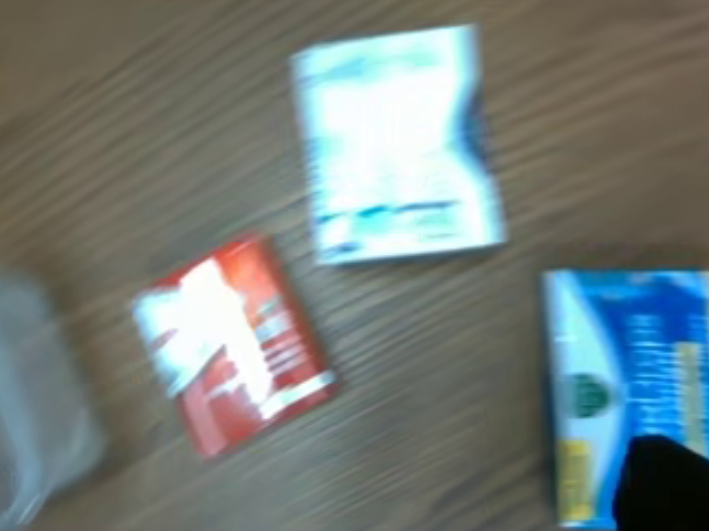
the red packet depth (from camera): 33.9 cm.
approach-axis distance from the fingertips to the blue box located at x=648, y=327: 19.5 cm.
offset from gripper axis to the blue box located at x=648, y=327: Right by 16.8 cm; down by 10.5 cm.
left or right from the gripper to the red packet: Left.
